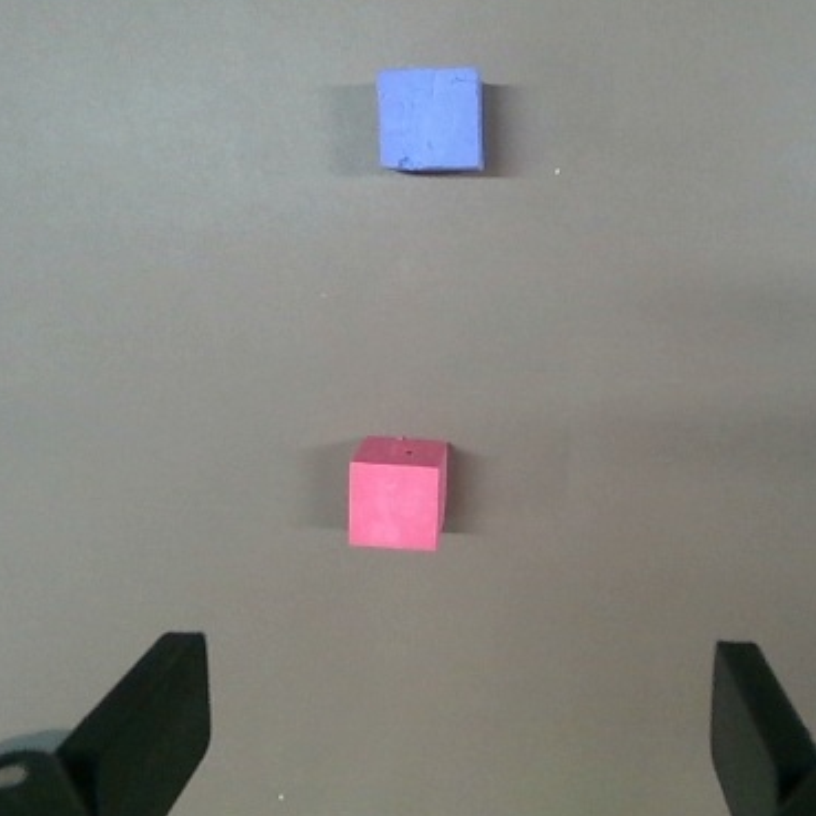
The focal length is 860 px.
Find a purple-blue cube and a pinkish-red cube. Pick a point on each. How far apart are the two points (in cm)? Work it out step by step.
Purple-blue cube: pixel (432, 120), depth ≈ 52.5 cm
Pinkish-red cube: pixel (399, 494), depth ≈ 57.0 cm
Gap in the image plane ≈ 23.7 cm
Depth gap = 57.0 − 52.5 = 4.5 cm
Distance = √(gap in the image plane² + depth gap²) = √(23.7² + 4.5²) = 24.1 cm
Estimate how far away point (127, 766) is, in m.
0.120
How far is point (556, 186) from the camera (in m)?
0.588
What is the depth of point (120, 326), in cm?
61.1
